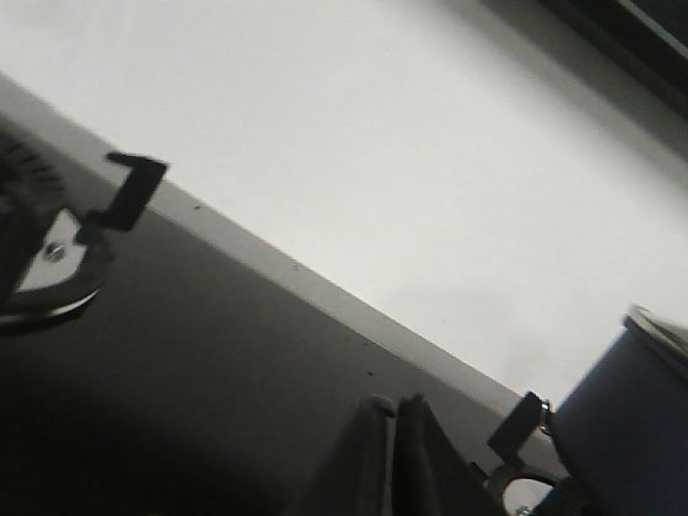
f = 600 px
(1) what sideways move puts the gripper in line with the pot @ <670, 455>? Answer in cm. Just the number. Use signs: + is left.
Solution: -13.6
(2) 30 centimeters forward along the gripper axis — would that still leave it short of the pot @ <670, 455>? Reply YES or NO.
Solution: NO
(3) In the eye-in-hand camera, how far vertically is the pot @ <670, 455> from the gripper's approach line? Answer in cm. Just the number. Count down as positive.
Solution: 11.5
